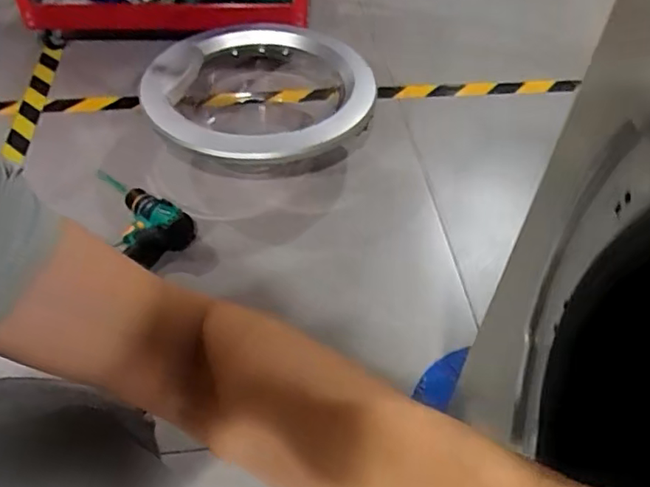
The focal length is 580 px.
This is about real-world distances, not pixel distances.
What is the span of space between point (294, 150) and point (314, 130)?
46mm

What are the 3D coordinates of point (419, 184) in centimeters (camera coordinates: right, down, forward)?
(18.2, -11.3, 111.0)

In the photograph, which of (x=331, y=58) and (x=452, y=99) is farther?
(x=452, y=99)

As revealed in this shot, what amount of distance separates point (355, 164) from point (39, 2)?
0.843 m

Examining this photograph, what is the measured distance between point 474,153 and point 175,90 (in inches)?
24.59

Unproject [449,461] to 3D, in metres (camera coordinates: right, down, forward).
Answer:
(0.046, 0.080, 0.212)

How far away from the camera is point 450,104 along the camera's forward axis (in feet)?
4.169

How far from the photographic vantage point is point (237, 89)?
51.51 inches

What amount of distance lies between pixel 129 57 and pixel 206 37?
275mm

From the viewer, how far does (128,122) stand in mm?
1147

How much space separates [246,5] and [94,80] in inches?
15.37

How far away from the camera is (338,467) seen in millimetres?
253

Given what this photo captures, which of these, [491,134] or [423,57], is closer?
[491,134]

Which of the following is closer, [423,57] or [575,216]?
[575,216]

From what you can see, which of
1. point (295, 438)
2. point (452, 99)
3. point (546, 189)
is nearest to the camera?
point (295, 438)

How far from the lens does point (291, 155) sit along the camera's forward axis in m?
0.937

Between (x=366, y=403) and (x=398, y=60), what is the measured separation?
141.7cm

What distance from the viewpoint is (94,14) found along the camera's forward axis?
4.394 feet

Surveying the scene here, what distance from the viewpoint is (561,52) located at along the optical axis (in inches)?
51.44

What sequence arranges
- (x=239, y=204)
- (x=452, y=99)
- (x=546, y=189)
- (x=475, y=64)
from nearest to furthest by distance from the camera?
(x=546, y=189) → (x=239, y=204) → (x=452, y=99) → (x=475, y=64)

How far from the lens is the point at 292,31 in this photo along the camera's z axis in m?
1.170

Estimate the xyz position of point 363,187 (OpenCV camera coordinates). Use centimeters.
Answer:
(7.2, -10.6, 108.5)

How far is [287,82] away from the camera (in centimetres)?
127.0
